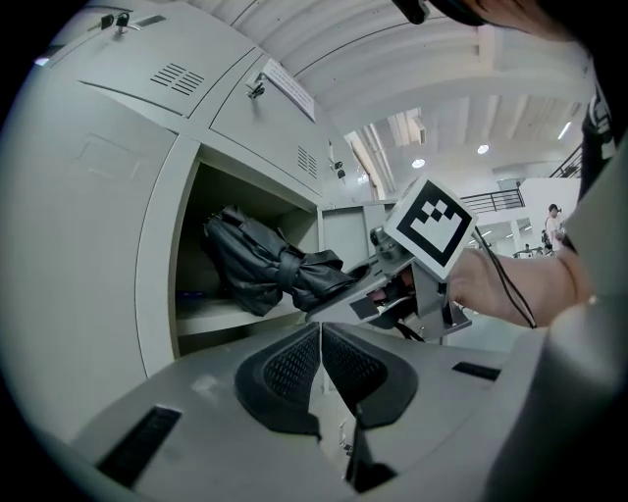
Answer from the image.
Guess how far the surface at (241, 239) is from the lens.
about 16.2 cm
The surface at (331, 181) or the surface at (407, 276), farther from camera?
the surface at (331, 181)
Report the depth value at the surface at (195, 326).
about 14.7 cm
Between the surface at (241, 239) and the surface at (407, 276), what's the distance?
about 17.8 cm
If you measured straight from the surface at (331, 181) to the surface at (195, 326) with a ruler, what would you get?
about 43.3 cm
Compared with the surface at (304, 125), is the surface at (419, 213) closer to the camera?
yes
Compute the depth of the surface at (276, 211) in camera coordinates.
about 37.7 cm
